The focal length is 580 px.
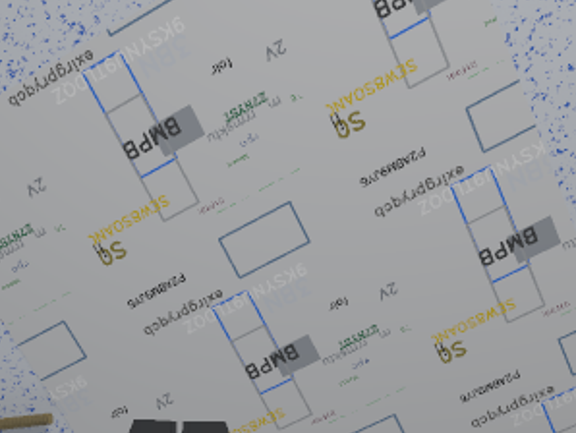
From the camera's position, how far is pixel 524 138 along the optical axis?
0.767ft

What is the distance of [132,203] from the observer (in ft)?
0.69

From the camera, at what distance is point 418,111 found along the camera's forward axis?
8.88 inches

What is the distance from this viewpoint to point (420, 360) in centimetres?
24.1

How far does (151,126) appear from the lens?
20.9 cm

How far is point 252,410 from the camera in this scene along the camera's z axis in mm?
232

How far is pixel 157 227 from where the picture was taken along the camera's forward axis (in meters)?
0.21

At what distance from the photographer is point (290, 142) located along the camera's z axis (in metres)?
0.22
